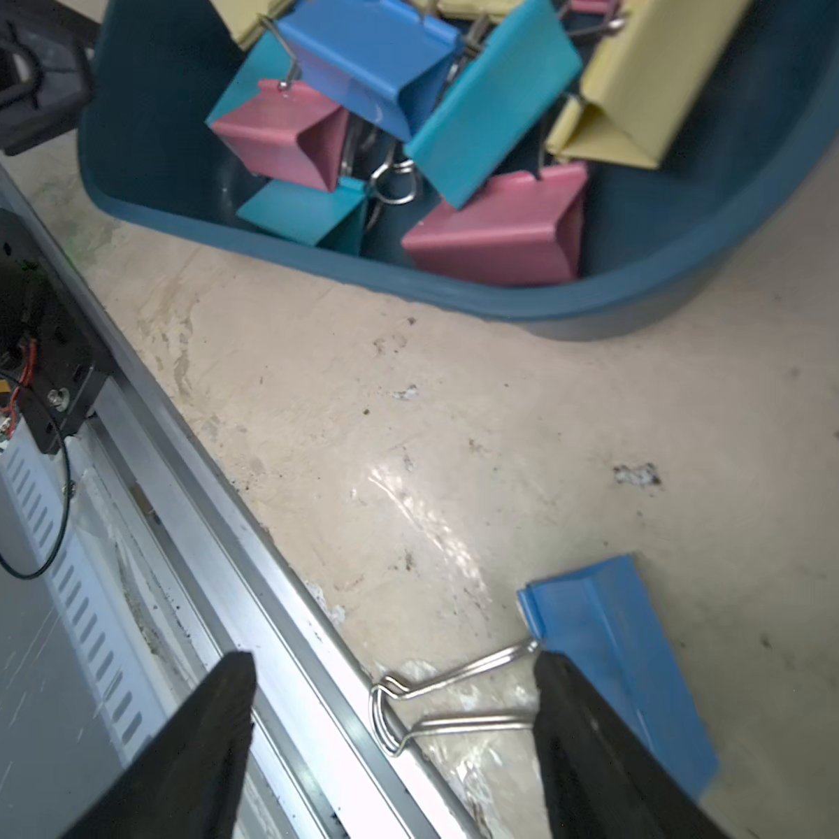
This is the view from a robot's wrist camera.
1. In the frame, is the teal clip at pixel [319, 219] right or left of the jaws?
left
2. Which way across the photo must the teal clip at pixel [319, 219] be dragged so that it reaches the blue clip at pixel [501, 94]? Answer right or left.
right
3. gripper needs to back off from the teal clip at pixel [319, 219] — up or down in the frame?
down
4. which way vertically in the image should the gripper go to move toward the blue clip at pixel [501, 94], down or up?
up
